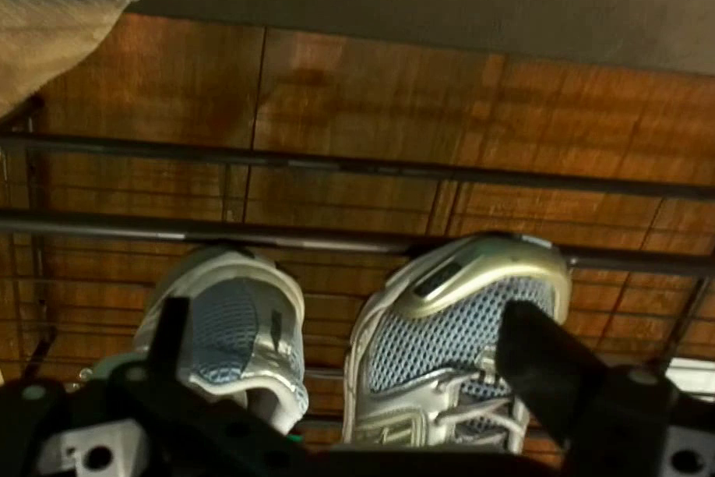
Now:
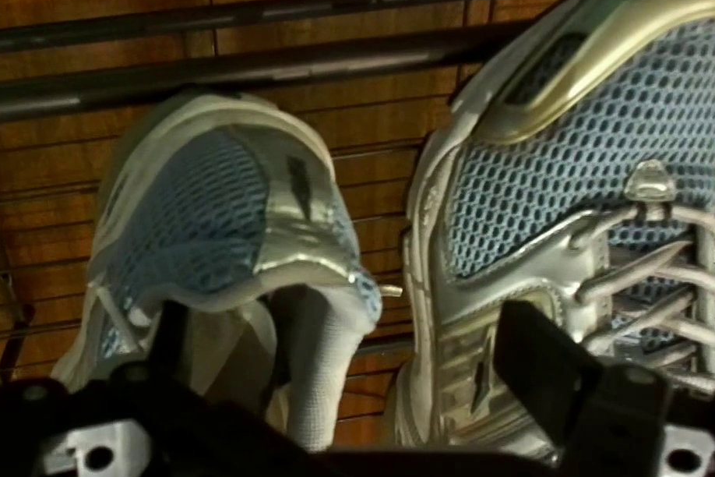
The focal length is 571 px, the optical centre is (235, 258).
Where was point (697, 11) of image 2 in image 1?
[521, 271]
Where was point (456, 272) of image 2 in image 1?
[371, 387]
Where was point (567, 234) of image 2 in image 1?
[436, 380]
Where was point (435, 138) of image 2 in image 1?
[374, 298]
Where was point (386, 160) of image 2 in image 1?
[370, 272]
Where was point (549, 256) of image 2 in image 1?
[424, 391]
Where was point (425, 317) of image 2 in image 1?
[351, 412]
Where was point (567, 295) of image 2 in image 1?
[430, 418]
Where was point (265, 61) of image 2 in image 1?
[274, 232]
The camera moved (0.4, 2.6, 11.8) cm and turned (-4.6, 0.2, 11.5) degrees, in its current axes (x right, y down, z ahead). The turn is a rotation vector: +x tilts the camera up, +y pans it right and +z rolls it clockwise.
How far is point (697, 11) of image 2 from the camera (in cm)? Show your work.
In image 1: (521, 271)
Lens distortion: small
Corrected for the turn = (521, 271) rotated by (4.6, -0.2, -11.5) degrees = (512, 168)
Disparity in x = 512 - 697 = -185 px
Pixels from centre = 512 - 235 = 277 px
Depth = (focal length * move right - pixels from centre * move ahead) / disparity = (571 * 0.4 - 277 * 11.8) / (-185) = (228.4 - 3268.6) / (-185) = -3040.2 / (-185) = 16.4 cm
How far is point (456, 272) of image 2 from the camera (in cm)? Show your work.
In image 1: (371, 387)
Lens distortion: small
Corrected for the turn = (371, 387) rotated by (4.6, -0.2, -11.5) degrees = (385, 311)
Disparity in x = 385 - 456 = -71 px
Pixels from centre = 385 - 235 = 150 px
Depth = (focal length * move right - pixels from centre * move ahead) / disparity = (571 * 0.4 - 150 * 11.8) / (-71) = (228.4 - 1770) / (-71) = -1541.6 / (-71) = 21.7 cm
